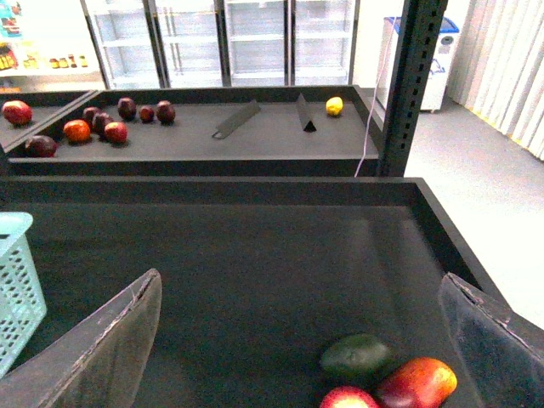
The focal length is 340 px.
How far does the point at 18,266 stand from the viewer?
0.472 meters

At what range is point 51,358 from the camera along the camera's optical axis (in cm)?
6.5

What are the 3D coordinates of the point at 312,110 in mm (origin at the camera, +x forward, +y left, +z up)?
(1439, -171, 413)

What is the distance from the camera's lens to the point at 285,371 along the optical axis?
49.3cm

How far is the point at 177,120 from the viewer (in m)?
1.374

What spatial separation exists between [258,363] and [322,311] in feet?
0.471

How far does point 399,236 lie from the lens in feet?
2.451

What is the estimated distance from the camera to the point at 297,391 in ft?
1.536

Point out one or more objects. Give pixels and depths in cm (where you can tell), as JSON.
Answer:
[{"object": "apple", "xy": [348, 398]}, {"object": "red-and-yellow oblong fruit", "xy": [416, 382], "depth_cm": 41.6}]

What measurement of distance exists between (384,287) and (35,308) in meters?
0.592

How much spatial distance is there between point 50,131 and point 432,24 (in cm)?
122.1

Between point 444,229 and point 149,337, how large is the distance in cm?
69.4

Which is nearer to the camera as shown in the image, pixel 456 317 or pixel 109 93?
pixel 456 317

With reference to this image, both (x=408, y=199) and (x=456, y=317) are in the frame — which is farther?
(x=408, y=199)

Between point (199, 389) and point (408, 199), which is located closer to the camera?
point (199, 389)

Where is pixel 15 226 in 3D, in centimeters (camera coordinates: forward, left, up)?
(46.9, 35.9, -2.6)

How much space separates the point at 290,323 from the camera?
22.22 inches

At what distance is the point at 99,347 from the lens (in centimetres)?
6.8
